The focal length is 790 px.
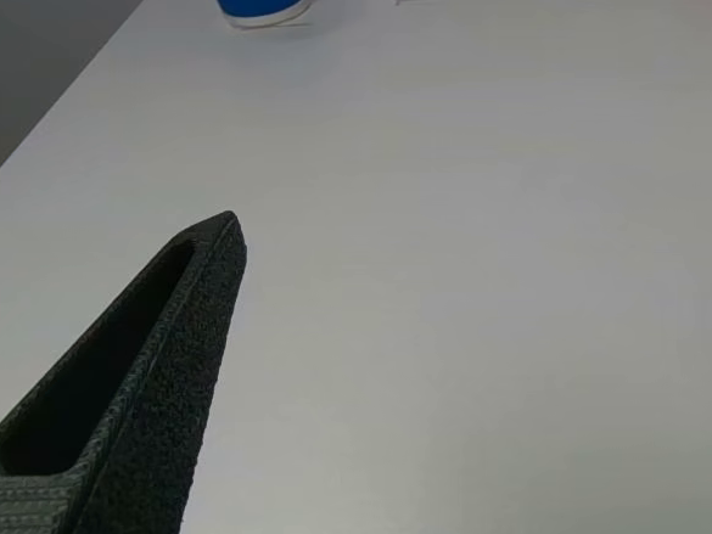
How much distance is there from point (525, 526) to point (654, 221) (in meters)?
0.15

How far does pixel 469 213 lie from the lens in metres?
0.34

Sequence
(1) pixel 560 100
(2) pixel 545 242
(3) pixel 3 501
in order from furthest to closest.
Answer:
1. (1) pixel 560 100
2. (2) pixel 545 242
3. (3) pixel 3 501

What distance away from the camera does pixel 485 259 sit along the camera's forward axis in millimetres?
318

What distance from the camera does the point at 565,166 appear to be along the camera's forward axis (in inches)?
14.01

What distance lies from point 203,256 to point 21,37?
0.82 meters

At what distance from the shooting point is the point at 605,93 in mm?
396

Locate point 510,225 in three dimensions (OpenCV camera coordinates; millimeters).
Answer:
(67, -18, 331)

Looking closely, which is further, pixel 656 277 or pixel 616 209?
pixel 616 209

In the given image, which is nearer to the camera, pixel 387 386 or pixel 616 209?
pixel 387 386

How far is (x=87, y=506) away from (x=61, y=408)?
0.01m

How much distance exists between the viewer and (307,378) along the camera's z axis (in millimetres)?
291

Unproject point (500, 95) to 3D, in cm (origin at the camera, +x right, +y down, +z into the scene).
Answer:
(7.9, -9.2, 41.5)

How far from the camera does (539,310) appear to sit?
29.0 cm

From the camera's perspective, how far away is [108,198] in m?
0.42

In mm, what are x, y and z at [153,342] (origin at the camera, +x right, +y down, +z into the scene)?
(-23, 9, 97)

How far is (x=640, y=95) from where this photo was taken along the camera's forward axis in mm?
389

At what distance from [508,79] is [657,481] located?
0.863ft

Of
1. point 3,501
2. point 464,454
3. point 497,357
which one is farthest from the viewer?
point 497,357

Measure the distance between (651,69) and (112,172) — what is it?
29.3cm

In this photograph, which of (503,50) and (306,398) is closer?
(306,398)

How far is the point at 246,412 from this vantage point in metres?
0.28

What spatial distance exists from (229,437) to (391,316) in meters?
0.07
